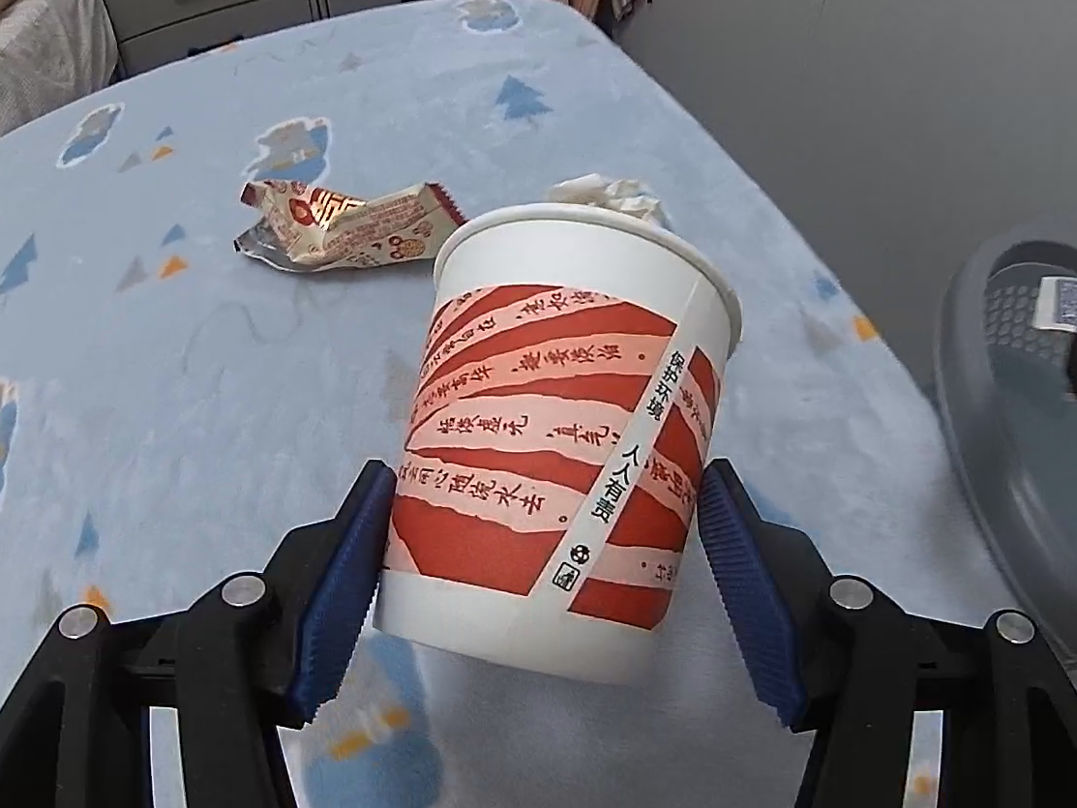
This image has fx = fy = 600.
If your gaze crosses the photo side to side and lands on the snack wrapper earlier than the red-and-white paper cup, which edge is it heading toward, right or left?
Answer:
right
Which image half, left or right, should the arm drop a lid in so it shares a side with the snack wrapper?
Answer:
left
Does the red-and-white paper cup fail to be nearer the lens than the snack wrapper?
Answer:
no
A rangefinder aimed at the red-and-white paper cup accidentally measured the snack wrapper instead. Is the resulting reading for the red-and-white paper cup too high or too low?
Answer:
too high
